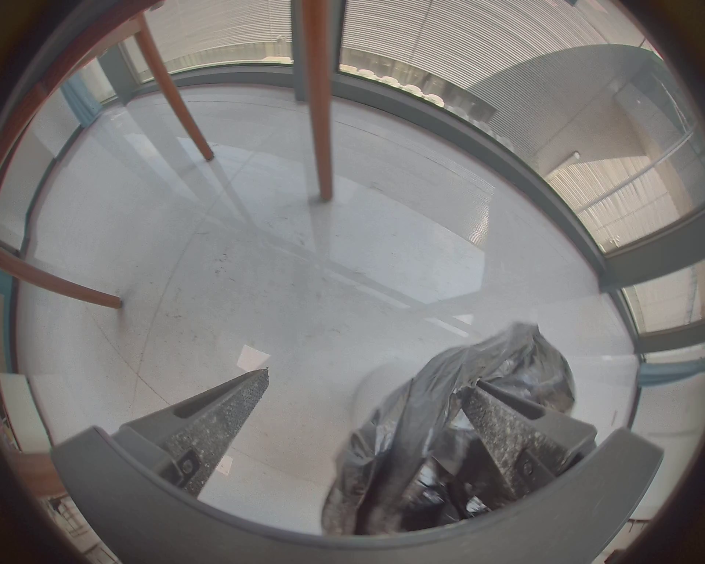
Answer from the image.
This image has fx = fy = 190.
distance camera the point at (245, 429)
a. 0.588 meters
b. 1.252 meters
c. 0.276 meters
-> c
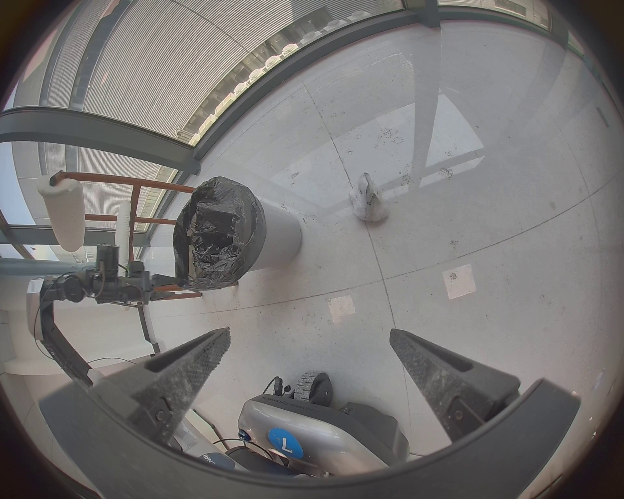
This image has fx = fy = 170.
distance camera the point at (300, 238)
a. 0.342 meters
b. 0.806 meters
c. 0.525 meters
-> c
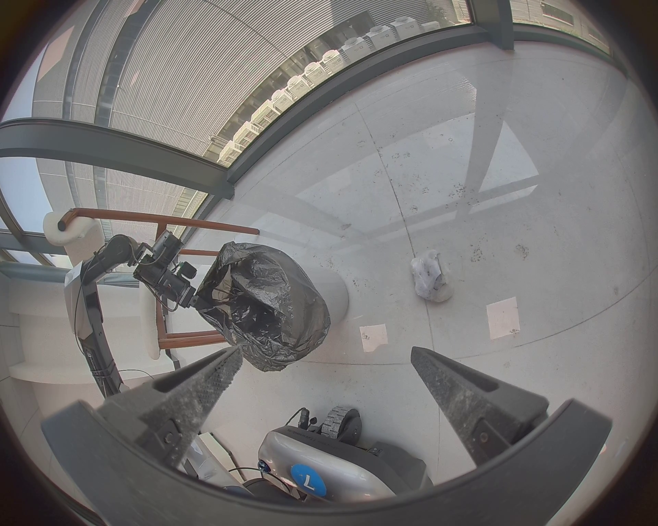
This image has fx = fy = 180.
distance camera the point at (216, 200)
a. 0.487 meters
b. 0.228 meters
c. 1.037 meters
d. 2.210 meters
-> c
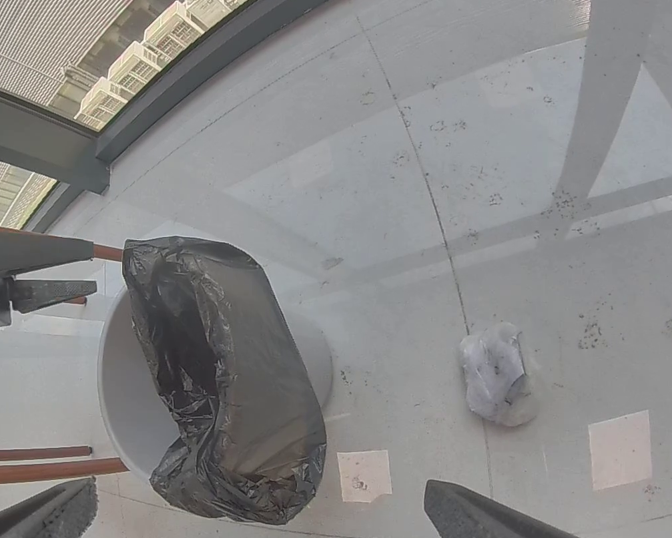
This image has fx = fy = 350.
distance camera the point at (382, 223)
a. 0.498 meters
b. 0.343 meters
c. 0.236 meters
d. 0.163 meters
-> a
